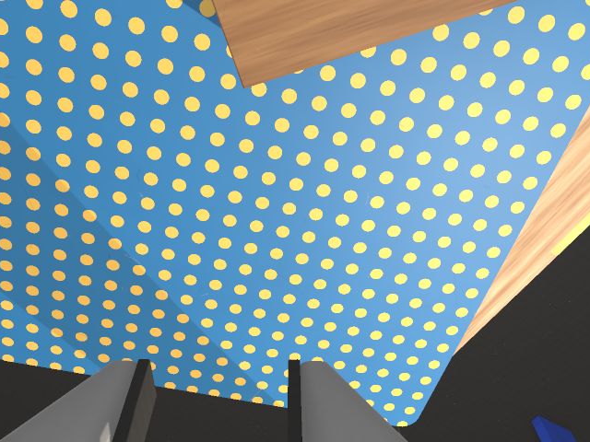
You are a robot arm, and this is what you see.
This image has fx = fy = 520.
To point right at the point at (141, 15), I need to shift 6.1 cm left and 1.8 cm up.
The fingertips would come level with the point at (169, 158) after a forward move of 21.1 cm.
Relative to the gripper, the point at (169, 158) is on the left.
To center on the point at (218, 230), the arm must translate left.
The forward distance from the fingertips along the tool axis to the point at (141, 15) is 21.3 cm.
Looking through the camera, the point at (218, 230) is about 31.7 cm away.
